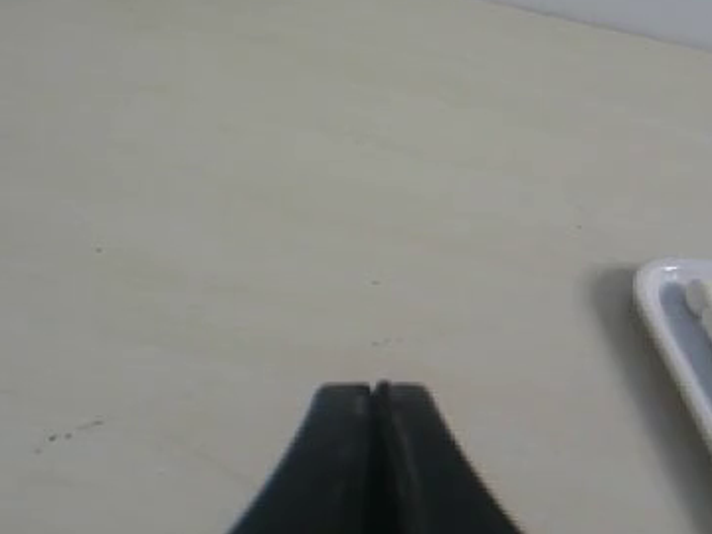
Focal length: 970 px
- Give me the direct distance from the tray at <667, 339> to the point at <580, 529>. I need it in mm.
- Close to 108 mm.
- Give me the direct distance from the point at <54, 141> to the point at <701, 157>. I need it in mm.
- Close to 346 mm.
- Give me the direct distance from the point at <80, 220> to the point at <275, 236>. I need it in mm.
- Close to 82 mm.
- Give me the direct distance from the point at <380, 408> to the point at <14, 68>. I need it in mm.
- Close to 438 mm.
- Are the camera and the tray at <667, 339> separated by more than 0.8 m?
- No.
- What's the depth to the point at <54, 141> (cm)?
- The camera is 45.1 cm from the point at <54, 141>.
